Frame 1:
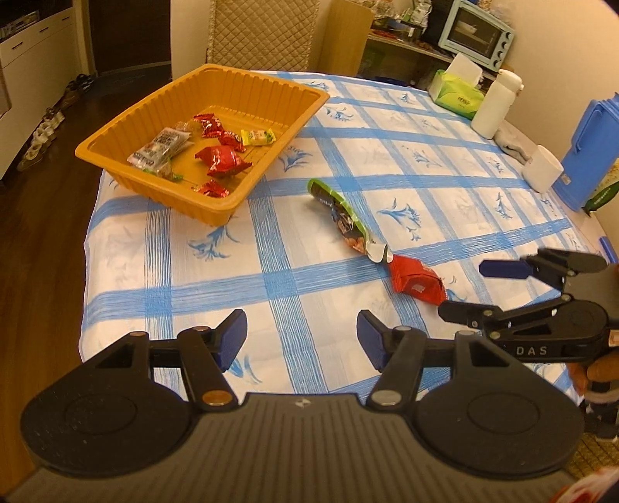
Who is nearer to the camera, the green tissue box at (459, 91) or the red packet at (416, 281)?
The red packet.
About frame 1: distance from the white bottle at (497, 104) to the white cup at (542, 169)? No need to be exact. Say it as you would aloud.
One hundred eighty-four millimetres.
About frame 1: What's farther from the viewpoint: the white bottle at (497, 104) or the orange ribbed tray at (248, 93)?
The white bottle.
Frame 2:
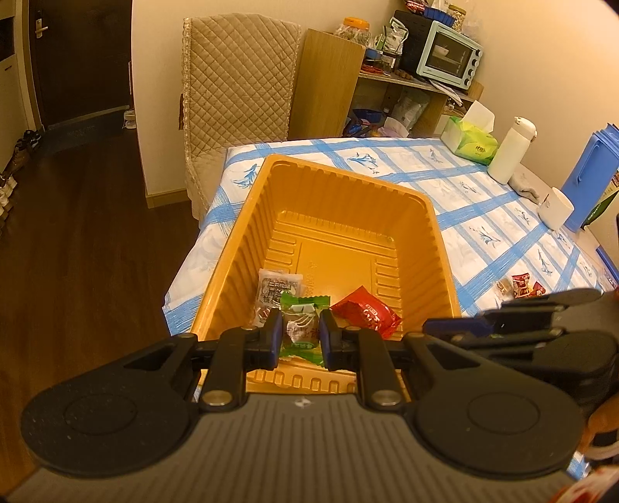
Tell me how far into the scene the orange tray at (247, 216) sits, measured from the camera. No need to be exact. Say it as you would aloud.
Two hundred sixty-one millimetres.
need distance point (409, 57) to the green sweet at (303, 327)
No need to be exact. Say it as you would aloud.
One thousand three hundred ninety-six millimetres.
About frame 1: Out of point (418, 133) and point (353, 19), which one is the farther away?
Point (353, 19).
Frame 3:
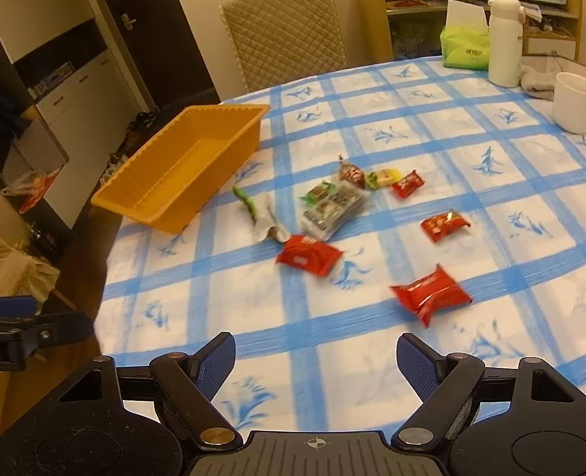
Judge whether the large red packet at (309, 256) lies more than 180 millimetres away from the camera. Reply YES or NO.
YES.
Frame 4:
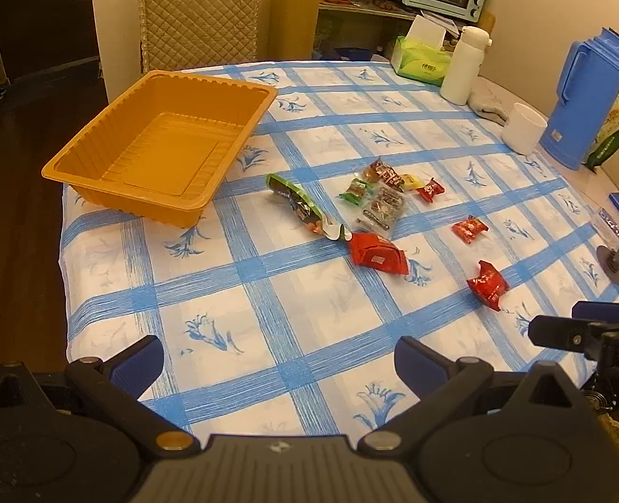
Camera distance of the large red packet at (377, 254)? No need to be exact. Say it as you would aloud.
Three hundred seventy-two millimetres.
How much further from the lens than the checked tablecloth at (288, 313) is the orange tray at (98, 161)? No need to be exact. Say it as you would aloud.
Fifty-nine millimetres.
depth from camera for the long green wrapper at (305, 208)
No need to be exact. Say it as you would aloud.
Three hundred ninety-one millimetres.
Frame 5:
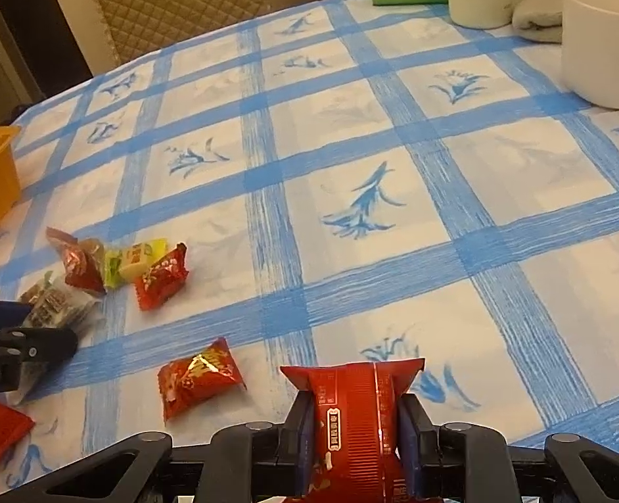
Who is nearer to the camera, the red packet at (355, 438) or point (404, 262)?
The red packet at (355, 438).
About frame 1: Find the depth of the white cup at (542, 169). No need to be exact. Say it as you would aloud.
Four hundred forty-four millimetres.
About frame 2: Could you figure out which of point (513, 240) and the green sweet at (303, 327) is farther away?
Point (513, 240).
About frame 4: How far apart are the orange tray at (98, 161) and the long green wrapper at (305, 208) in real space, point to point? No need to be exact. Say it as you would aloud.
Two hundred seventy-eight millimetres.
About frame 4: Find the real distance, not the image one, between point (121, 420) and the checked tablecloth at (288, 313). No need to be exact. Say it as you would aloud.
Two hundred seventy-five millimetres.
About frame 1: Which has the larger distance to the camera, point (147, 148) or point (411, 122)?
Point (411, 122).
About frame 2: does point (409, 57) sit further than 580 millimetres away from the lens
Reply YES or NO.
YES.
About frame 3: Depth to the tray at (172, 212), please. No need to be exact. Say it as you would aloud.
Four hundred thirty-one millimetres.
